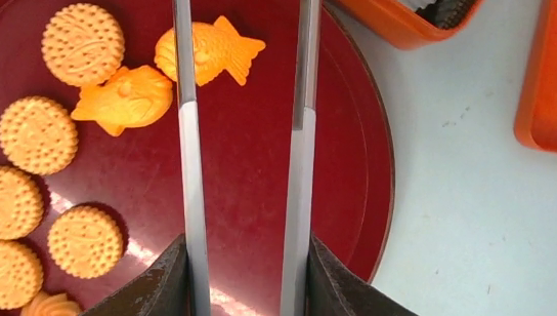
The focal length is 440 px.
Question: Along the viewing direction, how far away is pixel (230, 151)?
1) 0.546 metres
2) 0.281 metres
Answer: 2

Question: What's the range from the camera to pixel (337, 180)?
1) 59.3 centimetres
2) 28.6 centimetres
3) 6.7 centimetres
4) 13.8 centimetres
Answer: 2

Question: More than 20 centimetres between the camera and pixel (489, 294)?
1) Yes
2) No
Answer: 1

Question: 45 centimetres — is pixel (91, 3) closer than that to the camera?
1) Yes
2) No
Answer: 1

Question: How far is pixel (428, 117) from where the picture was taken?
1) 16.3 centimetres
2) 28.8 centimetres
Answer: 2

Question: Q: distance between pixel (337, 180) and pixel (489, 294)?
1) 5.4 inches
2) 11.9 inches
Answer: 1

